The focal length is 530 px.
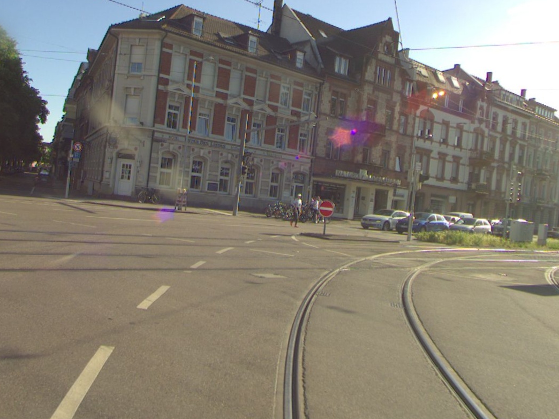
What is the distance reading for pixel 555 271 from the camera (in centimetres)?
1773

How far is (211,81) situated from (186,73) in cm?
229

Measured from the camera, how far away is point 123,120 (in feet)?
114

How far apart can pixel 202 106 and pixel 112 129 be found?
21.3 feet

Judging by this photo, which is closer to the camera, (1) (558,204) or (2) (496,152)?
(2) (496,152)

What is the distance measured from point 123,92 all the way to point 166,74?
3.18m

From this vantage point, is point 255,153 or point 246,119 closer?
point 246,119

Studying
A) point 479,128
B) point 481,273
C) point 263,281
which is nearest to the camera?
point 263,281

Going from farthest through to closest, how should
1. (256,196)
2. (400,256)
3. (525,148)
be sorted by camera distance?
(525,148) → (256,196) → (400,256)

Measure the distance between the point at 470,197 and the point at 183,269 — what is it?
5726 cm

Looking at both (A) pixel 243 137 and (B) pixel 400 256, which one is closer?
(B) pixel 400 256

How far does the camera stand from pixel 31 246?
9.35 meters

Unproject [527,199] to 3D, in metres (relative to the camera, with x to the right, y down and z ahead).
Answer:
(31.90, -1.38, 71.51)

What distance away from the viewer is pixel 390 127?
5099 centimetres

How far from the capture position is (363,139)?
4761cm

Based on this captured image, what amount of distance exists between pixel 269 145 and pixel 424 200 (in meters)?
22.0

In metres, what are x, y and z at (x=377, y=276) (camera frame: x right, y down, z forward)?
(1.96, 1.31, 11.03)

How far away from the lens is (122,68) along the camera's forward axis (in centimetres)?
3479

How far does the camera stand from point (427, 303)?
28.6 feet

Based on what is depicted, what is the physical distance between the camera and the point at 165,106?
1382 inches

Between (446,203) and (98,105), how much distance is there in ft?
124

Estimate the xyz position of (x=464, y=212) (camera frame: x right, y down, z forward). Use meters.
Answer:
(17.46, 0.26, 52.07)

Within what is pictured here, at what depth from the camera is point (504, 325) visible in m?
7.65
